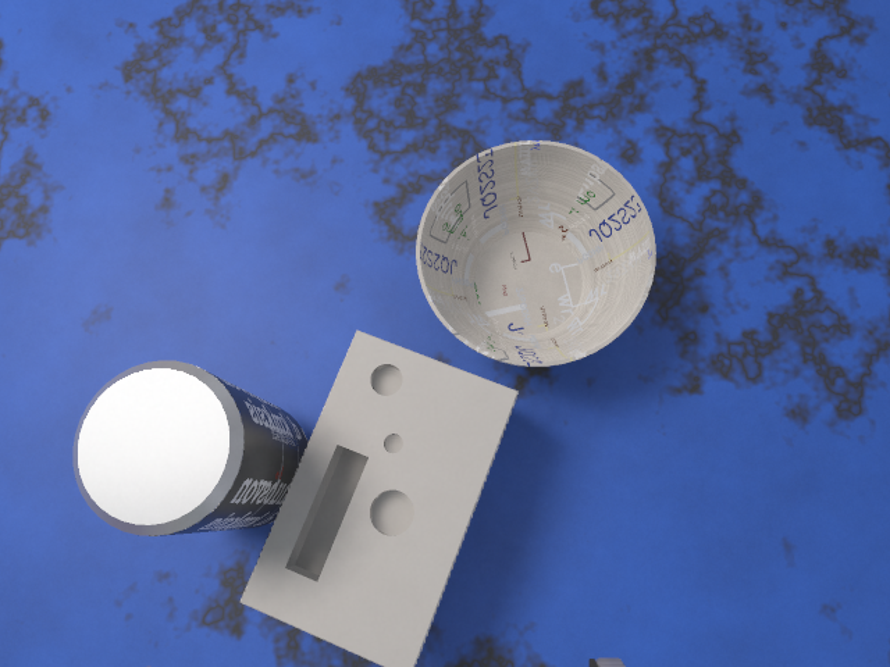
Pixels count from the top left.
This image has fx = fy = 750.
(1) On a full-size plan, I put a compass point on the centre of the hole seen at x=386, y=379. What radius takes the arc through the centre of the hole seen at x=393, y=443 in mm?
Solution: 29
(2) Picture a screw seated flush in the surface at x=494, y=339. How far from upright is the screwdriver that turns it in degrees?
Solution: 58
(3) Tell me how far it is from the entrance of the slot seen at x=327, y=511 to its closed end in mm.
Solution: 18
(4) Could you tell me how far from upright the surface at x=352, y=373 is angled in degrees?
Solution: 90
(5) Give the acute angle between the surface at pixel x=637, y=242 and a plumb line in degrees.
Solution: 17
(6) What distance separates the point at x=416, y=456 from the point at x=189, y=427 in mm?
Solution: 102
